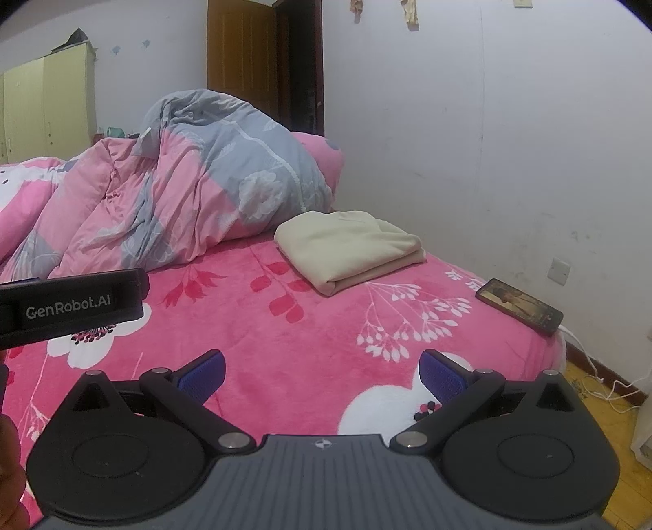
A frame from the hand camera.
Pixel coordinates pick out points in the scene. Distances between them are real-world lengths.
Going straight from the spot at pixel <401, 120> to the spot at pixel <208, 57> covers 154 centimeters.
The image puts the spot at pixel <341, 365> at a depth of 37 centimeters.
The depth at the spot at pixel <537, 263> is 96 centimeters.
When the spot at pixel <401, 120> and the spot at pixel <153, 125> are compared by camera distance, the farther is the spot at pixel <401, 120>.
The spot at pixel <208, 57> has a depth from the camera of 170 centimeters.
